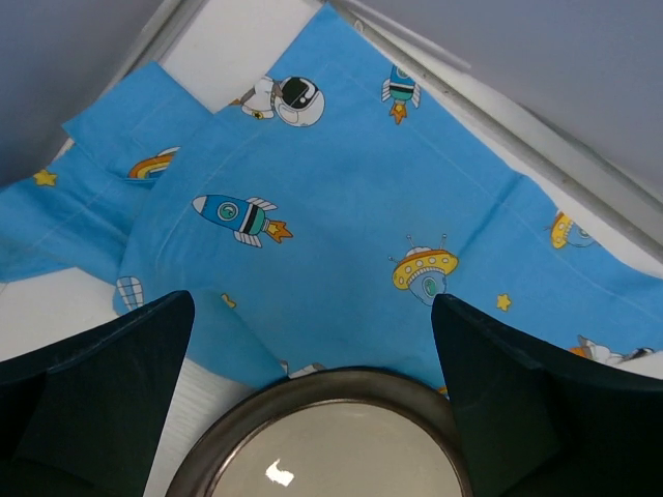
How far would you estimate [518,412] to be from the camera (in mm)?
83

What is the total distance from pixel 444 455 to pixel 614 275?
0.188 metres

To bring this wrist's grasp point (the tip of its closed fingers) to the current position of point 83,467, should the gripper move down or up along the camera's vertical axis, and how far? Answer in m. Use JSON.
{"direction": "down", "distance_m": 0.027}

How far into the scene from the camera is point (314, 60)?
0.283 metres

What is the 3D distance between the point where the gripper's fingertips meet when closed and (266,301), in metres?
0.094

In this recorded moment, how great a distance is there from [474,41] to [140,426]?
303 millimetres

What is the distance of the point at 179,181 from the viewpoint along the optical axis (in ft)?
0.801

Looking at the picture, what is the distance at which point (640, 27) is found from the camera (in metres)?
0.209

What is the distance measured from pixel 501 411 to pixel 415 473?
0.232m

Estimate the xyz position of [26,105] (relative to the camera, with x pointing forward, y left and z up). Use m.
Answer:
(0.234, 0.176, 0.088)

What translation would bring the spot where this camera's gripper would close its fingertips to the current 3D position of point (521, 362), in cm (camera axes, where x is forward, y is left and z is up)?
(-6.7, -4.5, -0.5)

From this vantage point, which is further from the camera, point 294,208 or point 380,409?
point 380,409

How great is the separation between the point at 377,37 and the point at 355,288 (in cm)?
18.8

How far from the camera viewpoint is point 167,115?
25.8 centimetres

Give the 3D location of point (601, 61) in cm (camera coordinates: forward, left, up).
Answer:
(23.9, -16.4, 11.6)

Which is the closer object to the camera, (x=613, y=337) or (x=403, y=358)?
(x=403, y=358)

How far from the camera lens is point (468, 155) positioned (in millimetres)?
297

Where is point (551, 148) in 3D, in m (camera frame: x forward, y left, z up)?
(0.313, -0.175, 0.083)

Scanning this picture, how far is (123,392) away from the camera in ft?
0.326

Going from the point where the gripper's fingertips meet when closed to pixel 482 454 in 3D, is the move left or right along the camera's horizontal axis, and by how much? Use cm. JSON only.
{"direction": "right", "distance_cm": 4.5}

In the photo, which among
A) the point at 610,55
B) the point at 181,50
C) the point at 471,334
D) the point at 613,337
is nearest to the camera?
the point at 471,334

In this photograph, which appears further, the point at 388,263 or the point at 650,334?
the point at 650,334

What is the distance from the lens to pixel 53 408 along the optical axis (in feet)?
0.243

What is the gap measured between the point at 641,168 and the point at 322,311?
261 millimetres

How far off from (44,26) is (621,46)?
31.6cm

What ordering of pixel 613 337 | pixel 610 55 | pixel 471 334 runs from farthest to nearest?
pixel 613 337 > pixel 610 55 > pixel 471 334

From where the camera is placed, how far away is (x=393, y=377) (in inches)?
10.16
